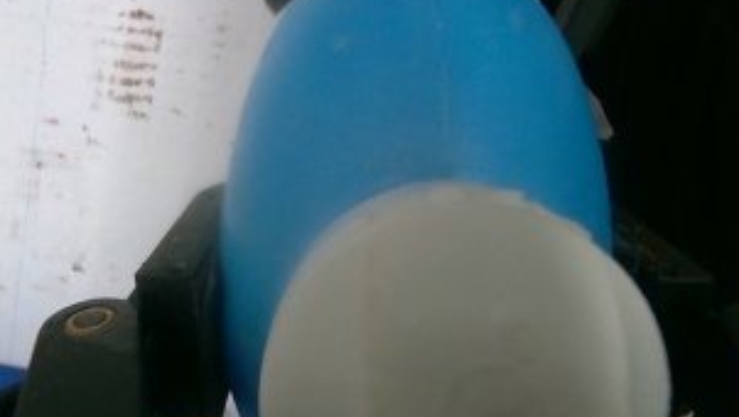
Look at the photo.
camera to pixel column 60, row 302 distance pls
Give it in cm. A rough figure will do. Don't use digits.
Thirty-seven centimetres
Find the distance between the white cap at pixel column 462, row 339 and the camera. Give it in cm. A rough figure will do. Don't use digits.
Five centimetres
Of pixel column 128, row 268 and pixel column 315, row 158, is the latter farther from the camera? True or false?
False
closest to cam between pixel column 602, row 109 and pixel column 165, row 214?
Pixel column 165, row 214
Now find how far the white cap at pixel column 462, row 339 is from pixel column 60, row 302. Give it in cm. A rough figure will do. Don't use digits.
Forty centimetres
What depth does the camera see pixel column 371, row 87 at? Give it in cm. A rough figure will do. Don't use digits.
Seven centimetres
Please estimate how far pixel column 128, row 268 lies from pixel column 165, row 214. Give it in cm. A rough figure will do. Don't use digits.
Five centimetres
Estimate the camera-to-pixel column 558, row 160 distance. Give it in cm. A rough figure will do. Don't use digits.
Seven centimetres
